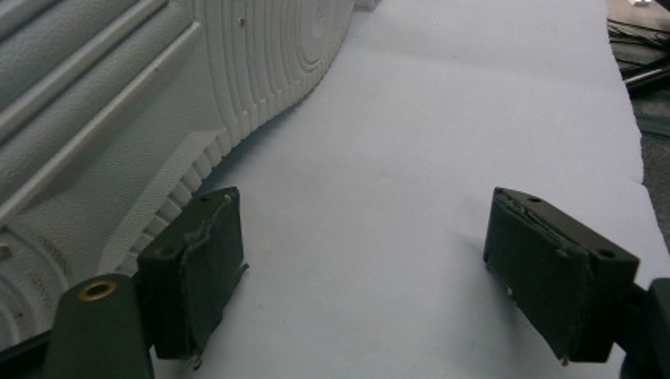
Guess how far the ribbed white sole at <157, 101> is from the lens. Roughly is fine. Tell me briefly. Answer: About 9 cm from the camera.
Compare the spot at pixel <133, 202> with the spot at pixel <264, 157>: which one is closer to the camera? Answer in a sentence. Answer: The closer one is the spot at pixel <133, 202>.
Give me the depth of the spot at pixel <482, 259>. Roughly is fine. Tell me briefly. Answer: 11 cm from the camera.
